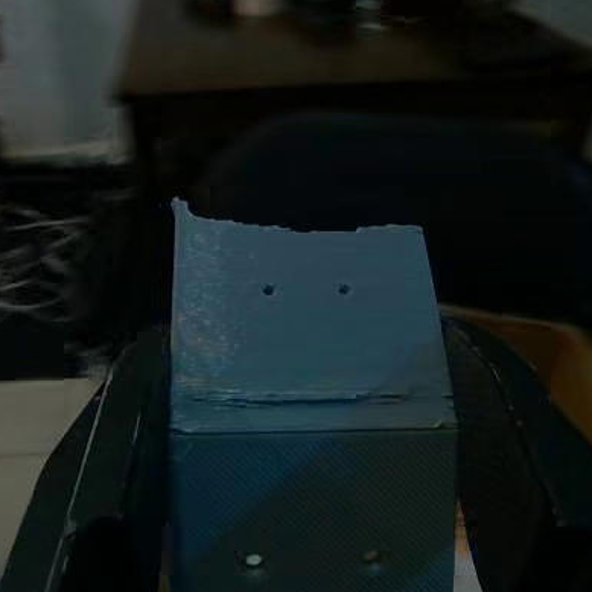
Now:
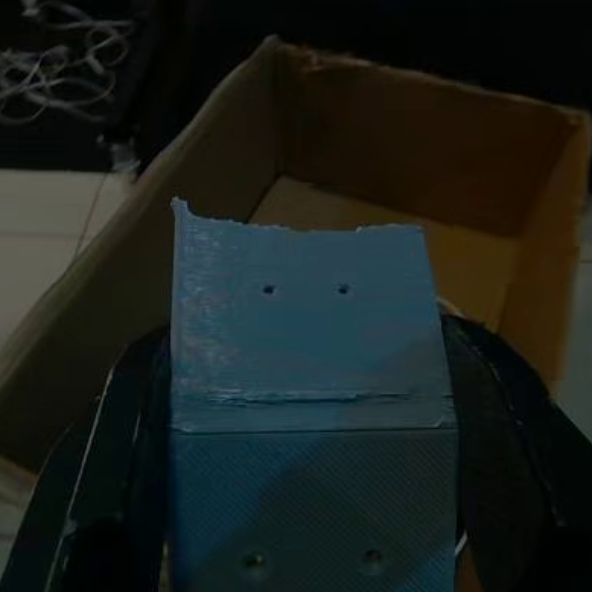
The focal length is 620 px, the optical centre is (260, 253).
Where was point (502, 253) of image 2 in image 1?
hidden
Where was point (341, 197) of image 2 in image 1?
hidden
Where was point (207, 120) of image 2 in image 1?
hidden
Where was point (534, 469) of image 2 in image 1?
on the gripper
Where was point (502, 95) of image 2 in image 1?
[502, 317]
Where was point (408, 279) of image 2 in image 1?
on the gripper
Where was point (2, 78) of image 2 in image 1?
out of view
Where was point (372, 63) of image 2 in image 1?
hidden
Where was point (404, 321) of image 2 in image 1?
on the gripper
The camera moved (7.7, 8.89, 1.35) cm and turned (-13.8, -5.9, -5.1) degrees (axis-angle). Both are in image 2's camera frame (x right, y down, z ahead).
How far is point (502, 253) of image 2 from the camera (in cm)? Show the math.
Match in image 1: hidden, so can't triangulate
Depth by eye ~ 66.9 cm
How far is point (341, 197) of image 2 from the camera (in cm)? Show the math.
Match in image 1: hidden, so can't triangulate
Depth by eye ~ 72.6 cm
